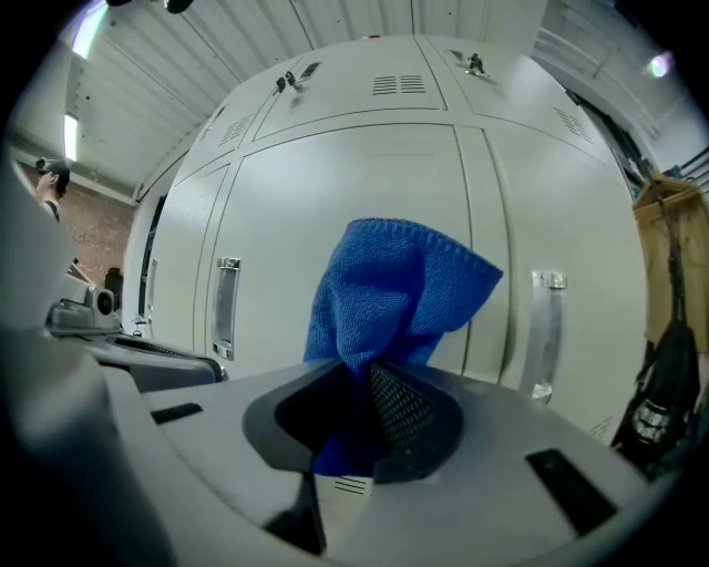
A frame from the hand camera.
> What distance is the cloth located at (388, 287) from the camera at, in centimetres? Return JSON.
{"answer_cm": 10.1}
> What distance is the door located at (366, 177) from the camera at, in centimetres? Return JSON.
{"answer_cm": 13.0}
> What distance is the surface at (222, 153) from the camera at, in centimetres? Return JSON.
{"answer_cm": 20.1}
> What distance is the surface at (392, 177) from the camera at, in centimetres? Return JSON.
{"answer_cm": 12.4}
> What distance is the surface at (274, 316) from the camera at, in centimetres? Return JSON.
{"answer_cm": 13.5}
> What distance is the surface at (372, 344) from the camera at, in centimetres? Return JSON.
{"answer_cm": 10.0}
